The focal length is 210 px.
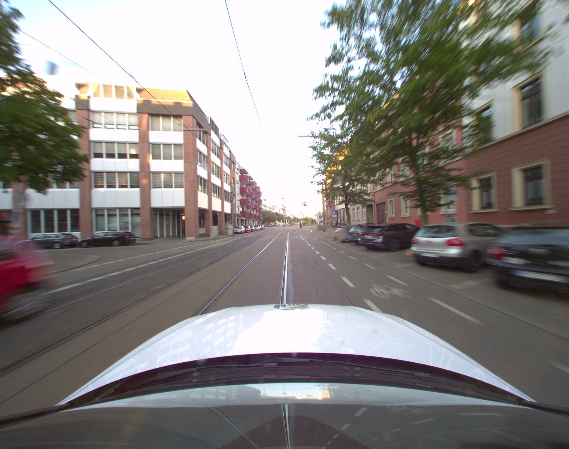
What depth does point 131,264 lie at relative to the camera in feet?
30.5

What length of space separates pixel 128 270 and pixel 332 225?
143ft

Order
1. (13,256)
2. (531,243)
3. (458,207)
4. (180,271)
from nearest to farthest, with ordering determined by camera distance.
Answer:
(13,256) → (531,243) → (180,271) → (458,207)

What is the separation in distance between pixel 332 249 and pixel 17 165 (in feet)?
57.0

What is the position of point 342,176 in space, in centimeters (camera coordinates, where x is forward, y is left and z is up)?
(1784, -452, 386)

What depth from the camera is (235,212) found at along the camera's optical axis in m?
44.7

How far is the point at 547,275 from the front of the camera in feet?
12.6

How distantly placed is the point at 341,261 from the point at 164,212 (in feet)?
86.1

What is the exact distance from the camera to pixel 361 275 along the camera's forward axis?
6.28 metres

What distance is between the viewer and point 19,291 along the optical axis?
3.63 metres

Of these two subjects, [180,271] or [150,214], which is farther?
[150,214]

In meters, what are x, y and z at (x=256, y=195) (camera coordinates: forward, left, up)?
(68.61, 10.34, 8.77)

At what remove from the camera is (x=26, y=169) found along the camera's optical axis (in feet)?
41.6

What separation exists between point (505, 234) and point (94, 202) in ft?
106

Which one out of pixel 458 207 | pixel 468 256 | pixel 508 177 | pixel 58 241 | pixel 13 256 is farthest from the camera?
pixel 458 207

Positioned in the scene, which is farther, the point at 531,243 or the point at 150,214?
the point at 150,214

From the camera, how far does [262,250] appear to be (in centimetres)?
1252

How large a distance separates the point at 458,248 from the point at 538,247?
2.25 meters

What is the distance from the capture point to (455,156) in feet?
25.9

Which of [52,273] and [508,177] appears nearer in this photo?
[52,273]

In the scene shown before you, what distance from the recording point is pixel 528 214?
30.4ft

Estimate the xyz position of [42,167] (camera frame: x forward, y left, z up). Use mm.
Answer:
(12105, 13964, 3112)

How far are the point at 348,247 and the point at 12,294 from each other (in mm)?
13299
